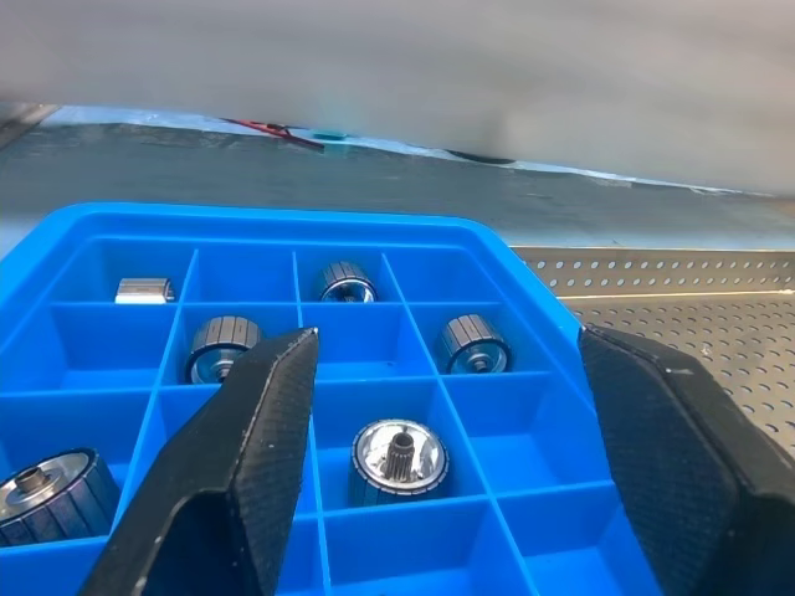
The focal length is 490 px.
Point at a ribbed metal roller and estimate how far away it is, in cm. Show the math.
Position in the image: (470, 347)
Edge pixels: (437, 343), (506, 343)
Span in pixels = 506 - 437 = 69 px
Actual span: about 3.2 cm
Depth = focal length * actual span / span in pixels = 490 * 3.2 / 69 = 22.7 cm
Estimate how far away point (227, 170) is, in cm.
50.8
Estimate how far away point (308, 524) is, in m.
0.132
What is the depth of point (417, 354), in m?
0.210
